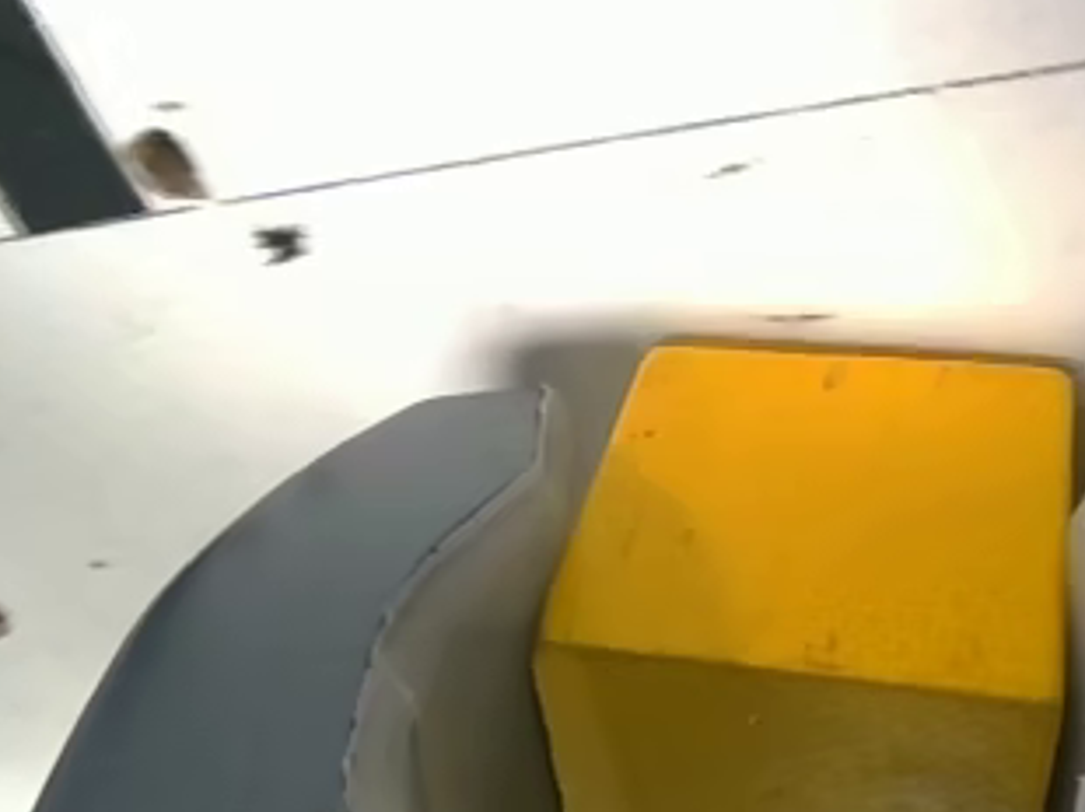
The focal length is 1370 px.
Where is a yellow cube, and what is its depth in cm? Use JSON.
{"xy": [810, 631], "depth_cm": 10.8}
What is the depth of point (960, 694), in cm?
10.3
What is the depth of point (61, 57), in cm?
13.9
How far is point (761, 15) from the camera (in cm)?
11.3
